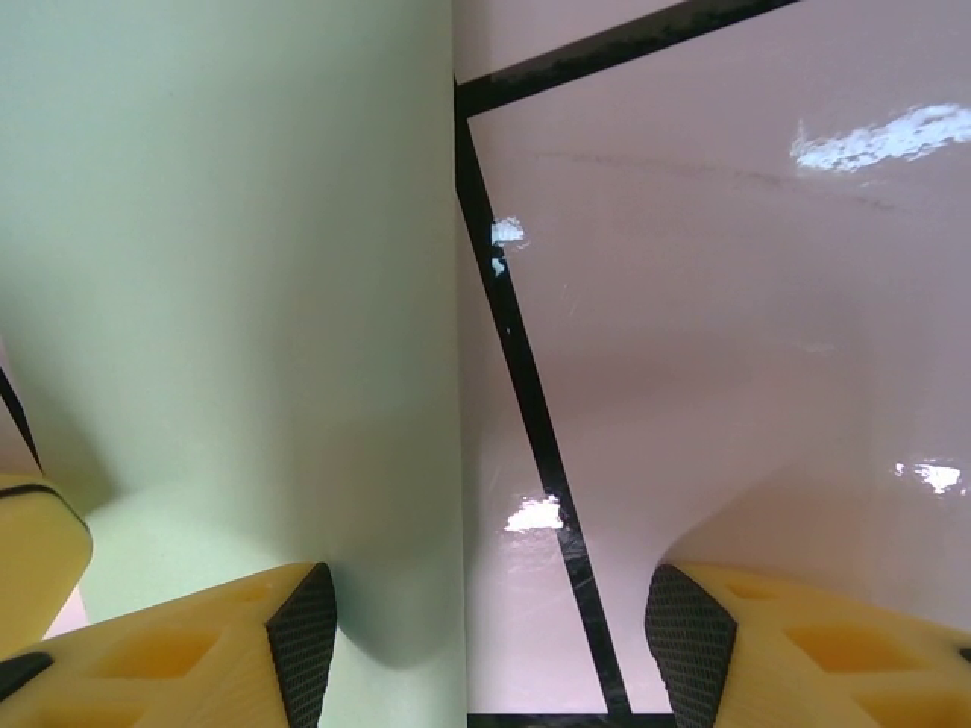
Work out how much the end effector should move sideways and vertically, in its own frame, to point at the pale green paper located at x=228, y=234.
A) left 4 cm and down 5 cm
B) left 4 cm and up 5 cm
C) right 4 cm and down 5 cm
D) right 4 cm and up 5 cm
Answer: B
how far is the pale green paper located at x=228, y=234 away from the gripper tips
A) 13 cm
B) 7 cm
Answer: B
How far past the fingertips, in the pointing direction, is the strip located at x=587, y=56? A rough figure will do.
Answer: 1 cm
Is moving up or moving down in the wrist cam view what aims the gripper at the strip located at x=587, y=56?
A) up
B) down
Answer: A
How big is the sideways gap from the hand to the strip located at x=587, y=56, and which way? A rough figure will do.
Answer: right 1 cm
